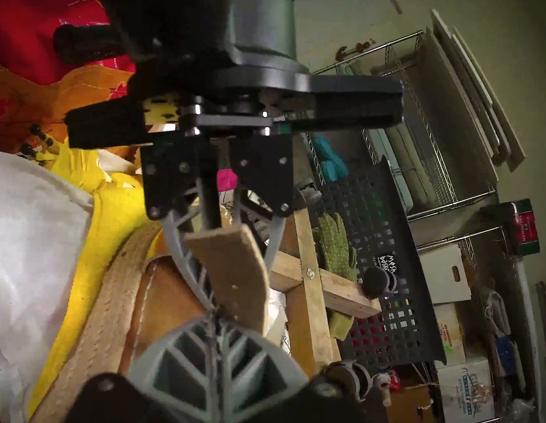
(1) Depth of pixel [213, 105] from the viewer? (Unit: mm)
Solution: I'd say 121 millimeters.
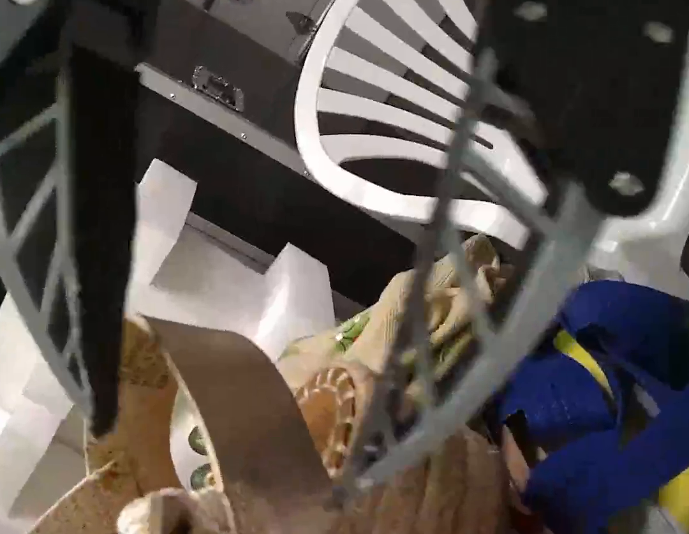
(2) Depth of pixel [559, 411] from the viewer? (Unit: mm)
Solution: I'd say 247 millimeters.
